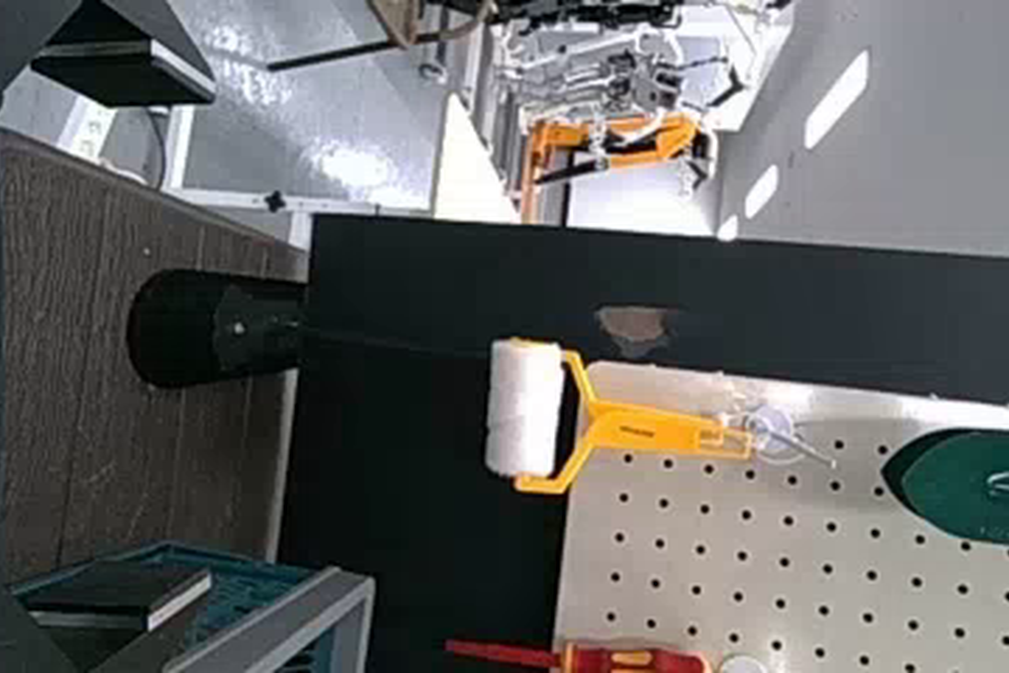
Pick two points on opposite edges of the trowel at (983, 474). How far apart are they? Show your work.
Physical size ≈ 6.0 cm
Opposite edges: (975, 538), (989, 430)
Size in the image = sqrt((989 - 975)^2 + (538 - 430)^2) = 109 px
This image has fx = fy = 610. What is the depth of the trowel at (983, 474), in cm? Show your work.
Depth = focal length * physical size / size in the image = 610 * 6.0 / 109 = 33.6 cm
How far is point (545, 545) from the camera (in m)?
0.498
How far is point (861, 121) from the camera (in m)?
3.232
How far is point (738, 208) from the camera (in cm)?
485.7
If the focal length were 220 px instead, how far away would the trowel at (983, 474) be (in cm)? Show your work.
Depth = focal length * physical size / size in the image = 220 * 6.0 / 109 = 12.1 cm
